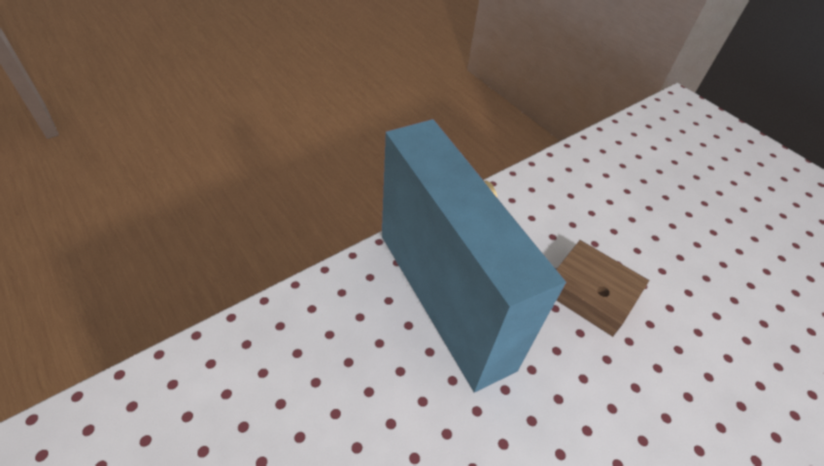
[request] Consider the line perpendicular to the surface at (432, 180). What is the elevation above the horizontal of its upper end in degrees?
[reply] 90°
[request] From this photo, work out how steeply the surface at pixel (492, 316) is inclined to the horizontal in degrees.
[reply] 90°
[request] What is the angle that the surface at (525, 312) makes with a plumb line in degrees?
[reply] 0°
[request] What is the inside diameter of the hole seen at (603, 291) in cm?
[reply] 1.2 cm
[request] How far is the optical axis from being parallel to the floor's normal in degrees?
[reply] 40°
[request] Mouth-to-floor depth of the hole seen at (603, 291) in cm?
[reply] 1.0 cm
